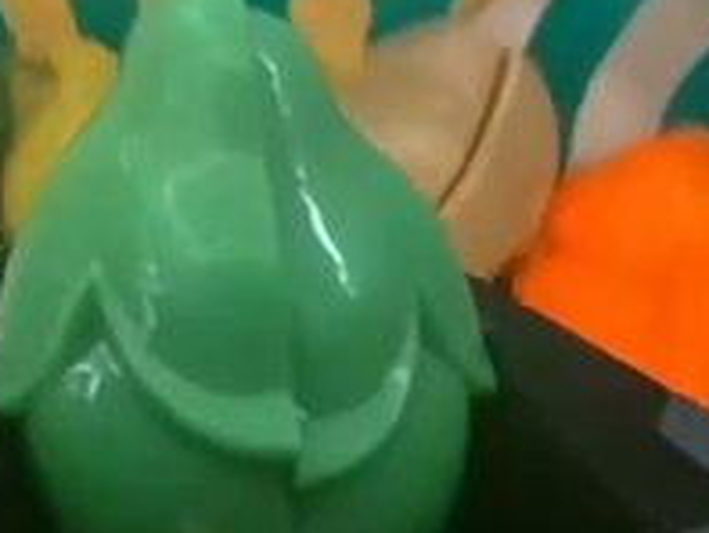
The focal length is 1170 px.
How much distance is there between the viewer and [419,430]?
7.9cm

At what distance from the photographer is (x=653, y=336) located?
0.186 meters

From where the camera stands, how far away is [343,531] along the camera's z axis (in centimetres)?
7.8

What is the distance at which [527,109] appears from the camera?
185mm

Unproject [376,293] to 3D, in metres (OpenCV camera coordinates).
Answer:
(0.001, 0.002, 0.076)

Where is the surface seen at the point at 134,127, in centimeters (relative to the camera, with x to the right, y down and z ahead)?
(-1.5, -0.9, 7.6)

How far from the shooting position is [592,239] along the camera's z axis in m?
0.185

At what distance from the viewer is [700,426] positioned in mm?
76

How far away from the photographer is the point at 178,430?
72 mm

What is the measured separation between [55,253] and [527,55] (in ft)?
0.404

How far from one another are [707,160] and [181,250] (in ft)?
0.432

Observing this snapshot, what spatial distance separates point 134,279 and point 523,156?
121mm

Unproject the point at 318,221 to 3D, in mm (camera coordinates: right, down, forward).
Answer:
(-3, -3, 75)

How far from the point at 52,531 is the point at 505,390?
3.4 cm

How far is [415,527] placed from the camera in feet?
0.269

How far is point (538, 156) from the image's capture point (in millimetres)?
186

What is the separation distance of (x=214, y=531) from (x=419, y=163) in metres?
0.111
